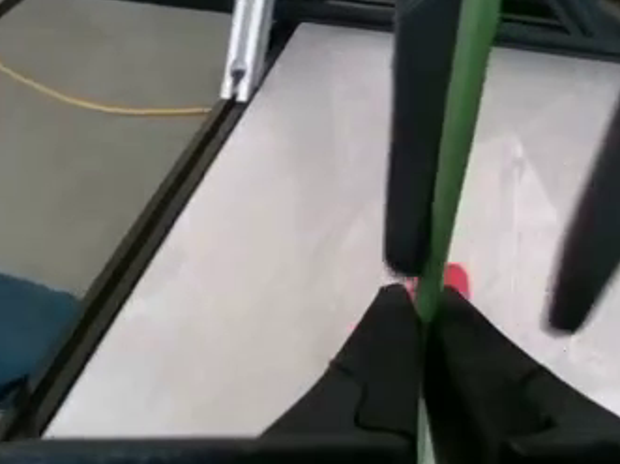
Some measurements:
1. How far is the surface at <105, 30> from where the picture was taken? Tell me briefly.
2070 mm or so.
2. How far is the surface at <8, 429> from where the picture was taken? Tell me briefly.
259 mm or so.
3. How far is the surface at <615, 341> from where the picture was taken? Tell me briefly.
274 mm or so.
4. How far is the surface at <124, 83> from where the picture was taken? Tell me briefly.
1856 mm or so.
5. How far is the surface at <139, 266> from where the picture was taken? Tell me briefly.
319 mm or so.
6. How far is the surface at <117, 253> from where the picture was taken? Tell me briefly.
326 mm or so.
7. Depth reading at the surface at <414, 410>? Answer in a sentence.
The camera is 65 mm from the surface at <414, 410>.
